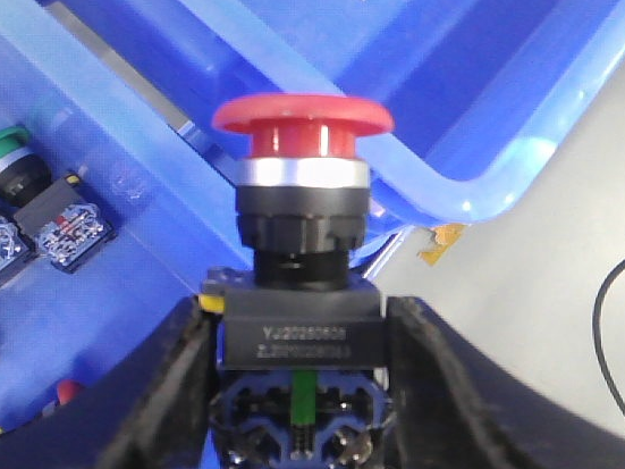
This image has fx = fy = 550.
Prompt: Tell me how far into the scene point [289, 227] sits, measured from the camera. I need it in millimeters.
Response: I'd say 102mm.

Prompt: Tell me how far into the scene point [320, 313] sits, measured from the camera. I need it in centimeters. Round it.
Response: That's 10cm.

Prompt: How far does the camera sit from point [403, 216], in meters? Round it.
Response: It's roughly 0.21m from the lens.

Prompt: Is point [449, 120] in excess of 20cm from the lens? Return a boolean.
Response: True

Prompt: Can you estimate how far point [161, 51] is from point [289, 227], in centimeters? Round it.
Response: Approximately 15cm.

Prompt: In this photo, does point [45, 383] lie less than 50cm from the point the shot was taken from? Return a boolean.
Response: True

